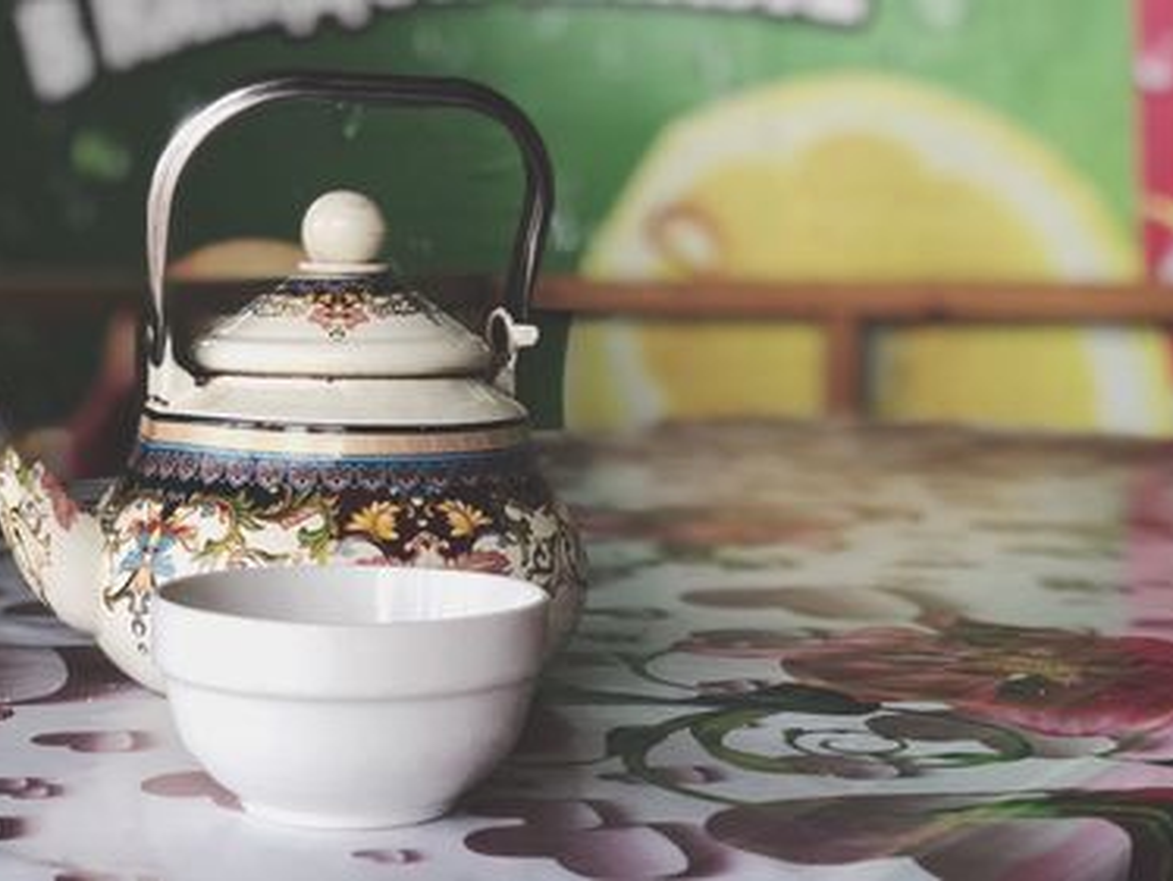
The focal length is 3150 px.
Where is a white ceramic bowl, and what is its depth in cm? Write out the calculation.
Position in the image: (349, 685)
Edge pixels: (167, 685), (531, 685)
Size in pixels = 531 - 167 = 364 px
Physical size ≈ 10.8 cm
Distance = focal length * physical size / size in pixels = 3150 * 10.8 / 364 = 93.5 cm
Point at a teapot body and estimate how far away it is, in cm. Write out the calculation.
Position in the image: (330, 512)
Edge pixels: (105, 518), (556, 500)
Size in pixels = sqrt((556 - 105)^2 + (518 - 500)^2) = 451 px
Physical size ≈ 15.3 cm
Distance = focal length * physical size / size in pixels = 3150 * 15.3 / 451 = 106.9 cm
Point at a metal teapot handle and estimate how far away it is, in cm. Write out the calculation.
Position in the image: (337, 95)
Edge pixels: (148, 224), (537, 133)
Size in pixels = sqrt((537 - 148)^2 + (224 - 133)^2) = 400 px
Physical size ≈ 14.0 cm
Distance = focal length * physical size / size in pixels = 3150 * 14.0 / 400 = 110.2 cm
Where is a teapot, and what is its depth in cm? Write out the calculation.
Position in the image: (302, 415)
Edge pixels: (20, 565), (534, 277)
Size in pixels = sqrt((534 - 20)^2 + (565 - 277)^2) = 589 px
Physical size ≈ 20.2 cm
Distance = focal length * physical size / size in pixels = 3150 * 20.2 / 589 = 108.0 cm
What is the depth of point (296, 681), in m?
0.926
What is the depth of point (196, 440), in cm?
108.1
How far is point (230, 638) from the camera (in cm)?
93.6
